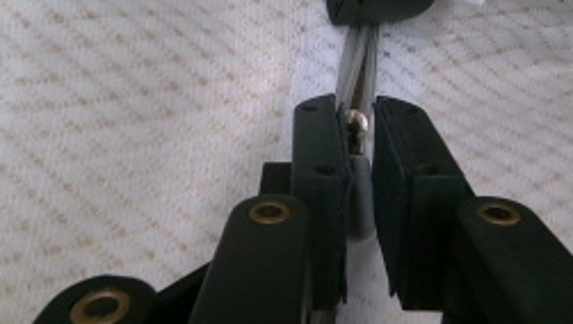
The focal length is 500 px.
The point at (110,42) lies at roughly 0.12 metres from the camera.
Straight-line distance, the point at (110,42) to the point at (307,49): 0.05 metres.
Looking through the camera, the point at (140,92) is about 0.12 metres away.
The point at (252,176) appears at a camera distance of 0.11 metres.
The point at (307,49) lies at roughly 0.12 metres from the camera.
